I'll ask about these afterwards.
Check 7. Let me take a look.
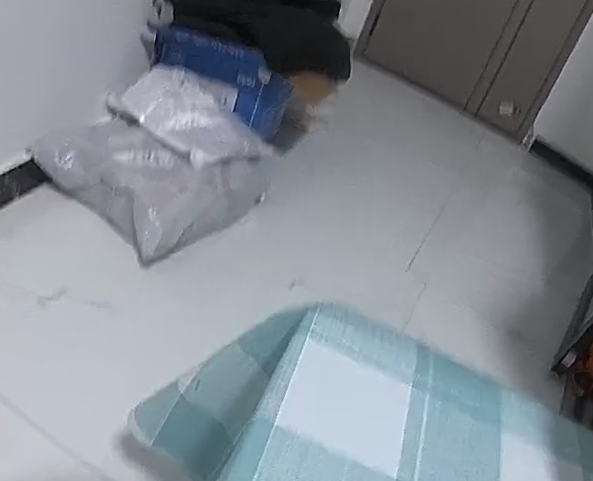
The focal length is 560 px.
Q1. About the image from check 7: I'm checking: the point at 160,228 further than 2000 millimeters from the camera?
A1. no

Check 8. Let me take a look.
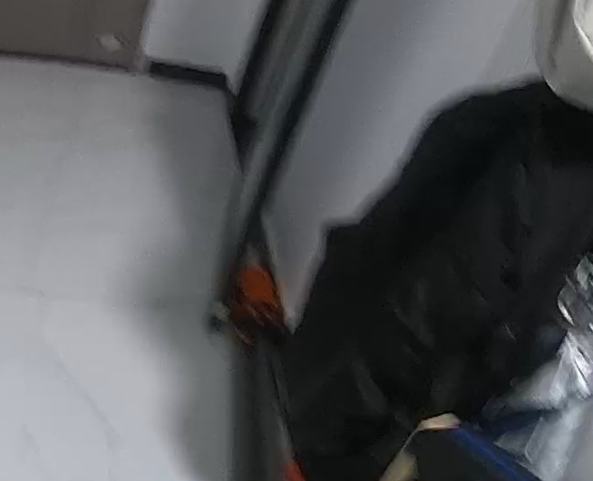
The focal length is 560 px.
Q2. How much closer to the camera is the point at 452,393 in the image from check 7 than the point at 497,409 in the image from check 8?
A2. 60 millimeters

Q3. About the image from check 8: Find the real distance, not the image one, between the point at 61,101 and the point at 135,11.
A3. 561 millimeters

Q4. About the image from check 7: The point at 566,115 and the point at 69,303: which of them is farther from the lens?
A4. the point at 566,115

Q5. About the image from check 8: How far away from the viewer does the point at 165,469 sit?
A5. 816 millimeters

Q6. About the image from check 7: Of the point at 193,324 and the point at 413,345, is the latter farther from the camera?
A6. no

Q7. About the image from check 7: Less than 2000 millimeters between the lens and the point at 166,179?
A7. yes

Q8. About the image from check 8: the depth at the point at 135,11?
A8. 2085 millimeters

